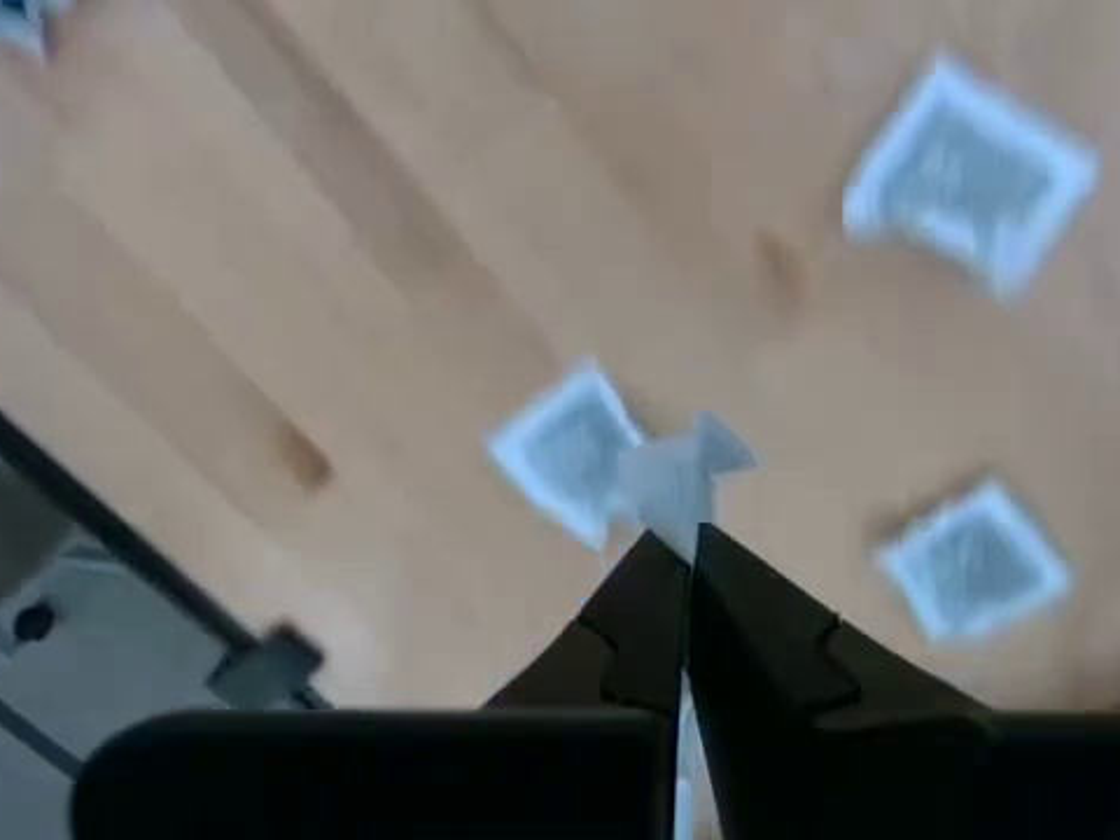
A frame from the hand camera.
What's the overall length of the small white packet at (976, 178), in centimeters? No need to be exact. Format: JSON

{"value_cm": 6}

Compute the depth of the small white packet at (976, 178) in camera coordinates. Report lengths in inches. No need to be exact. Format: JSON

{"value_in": 8}

